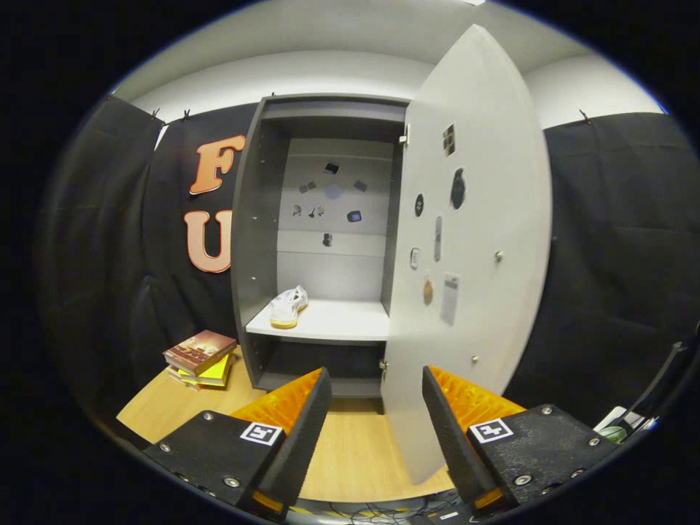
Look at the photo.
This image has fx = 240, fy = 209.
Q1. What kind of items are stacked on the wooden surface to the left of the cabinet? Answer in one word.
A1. Books

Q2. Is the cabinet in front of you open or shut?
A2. Wide open

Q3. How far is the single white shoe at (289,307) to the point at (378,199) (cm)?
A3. Approximately 46.8 cm

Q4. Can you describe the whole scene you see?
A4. A tall grey cabinet with a white door stands on a light wooden surface, with a white shoe on its shelf and stickers or small pictures on its back panel and door. Black curtains hang on both sides, with large orange letters F and U on the left above a small stack of books. Your two gripper fingers, with orange inner surfaces and black-and-white markers, reach in from the bottom.

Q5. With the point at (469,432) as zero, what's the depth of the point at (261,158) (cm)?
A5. Approximately 46.1 cm

